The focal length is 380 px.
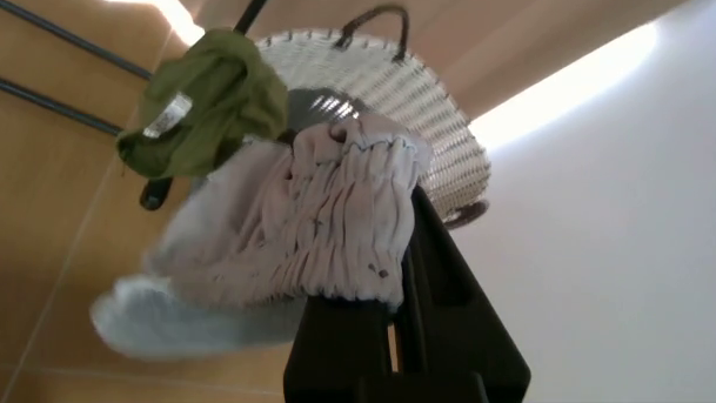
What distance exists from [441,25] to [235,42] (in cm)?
71.7

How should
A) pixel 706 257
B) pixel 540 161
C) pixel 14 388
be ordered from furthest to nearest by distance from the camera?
pixel 540 161 > pixel 706 257 > pixel 14 388

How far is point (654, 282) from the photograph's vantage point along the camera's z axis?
0.730 meters

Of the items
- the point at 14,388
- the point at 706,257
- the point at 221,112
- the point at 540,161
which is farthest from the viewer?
the point at 540,161

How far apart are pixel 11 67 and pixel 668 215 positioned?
4.179 ft

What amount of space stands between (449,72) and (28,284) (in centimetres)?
107.2

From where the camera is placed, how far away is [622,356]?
0.726 meters

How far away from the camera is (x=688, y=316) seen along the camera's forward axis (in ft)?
2.258

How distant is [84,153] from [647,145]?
1.145 metres

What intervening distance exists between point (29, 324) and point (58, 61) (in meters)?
0.489

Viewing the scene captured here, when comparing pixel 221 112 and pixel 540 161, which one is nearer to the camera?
pixel 221 112

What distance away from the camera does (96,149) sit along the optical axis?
0.709m

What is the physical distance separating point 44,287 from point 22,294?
0.027m

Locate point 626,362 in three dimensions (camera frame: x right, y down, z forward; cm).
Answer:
(51.7, 31.1, 72.0)

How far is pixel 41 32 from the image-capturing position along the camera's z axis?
2.335 ft

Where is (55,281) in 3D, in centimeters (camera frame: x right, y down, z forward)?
(-49.4, 13.1, 60.3)

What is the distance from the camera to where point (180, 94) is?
37.1 centimetres

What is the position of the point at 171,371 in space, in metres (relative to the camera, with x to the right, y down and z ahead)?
(-0.334, 0.306, 0.664)

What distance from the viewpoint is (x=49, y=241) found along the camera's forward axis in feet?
2.022

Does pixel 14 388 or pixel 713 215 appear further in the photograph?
pixel 713 215

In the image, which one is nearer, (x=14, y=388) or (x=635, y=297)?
(x=14, y=388)

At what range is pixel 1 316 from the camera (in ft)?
1.800

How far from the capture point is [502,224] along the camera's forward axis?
101.3 cm
